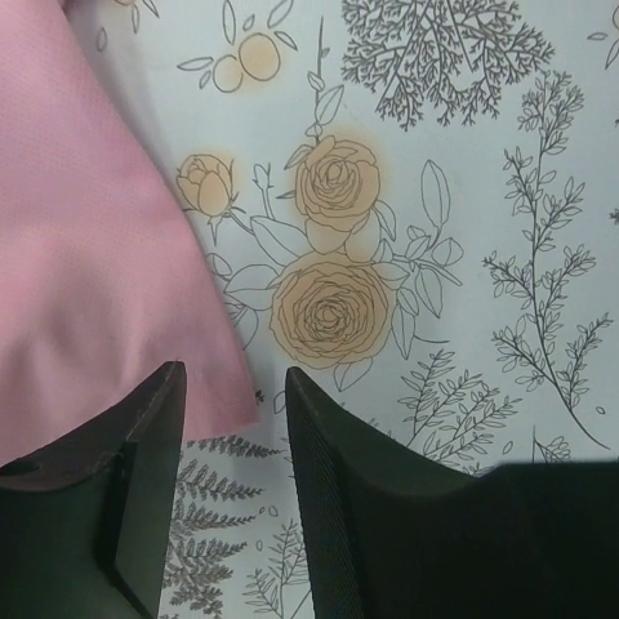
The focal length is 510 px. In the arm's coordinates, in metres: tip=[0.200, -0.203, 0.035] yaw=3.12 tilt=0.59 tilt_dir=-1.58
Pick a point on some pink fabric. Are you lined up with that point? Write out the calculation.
Pink fabric: pixel (21, 274)
Spot straight below the gripper: (232, 353)
Error right in the picture ≈ -0.065 m
Error up in the picture ≈ 0.027 m
Picture right, in the arm's axes = (cos(yaw), sin(yaw)) = (cos(3.12), sin(3.12)) = (-1.000, 0.022)
Picture up, in the arm's axes = (-sin(yaw), cos(yaw)) = (-0.022, -1.000)
Move = error right * picture right + error up * picture up = -0.065 * (-1.000, 0.022) + 0.027 * (-0.022, -1.000) = (0.064, -0.028) m
New position = tip + move = (0.200, -0.203) + (0.064, -0.028) = (0.264, -0.231) m
Distance to move = sqrt(0.064^2 + (-0.028)^2) = 0.070 m
Lined up (within 0.02 m)? 0.070 >= 0.02, so no
